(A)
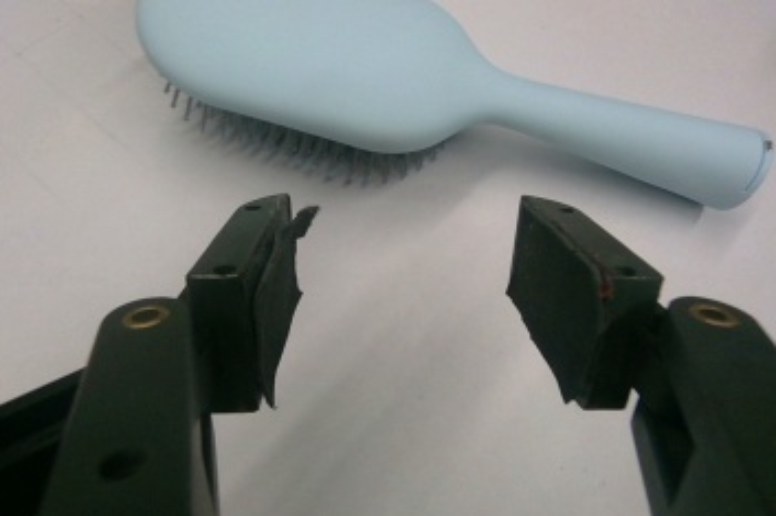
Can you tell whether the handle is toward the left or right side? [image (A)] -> right
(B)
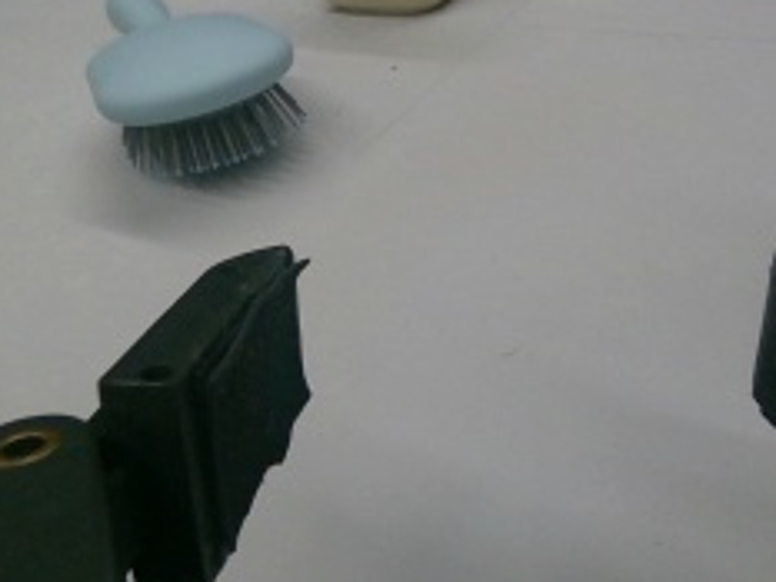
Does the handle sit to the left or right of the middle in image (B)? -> left
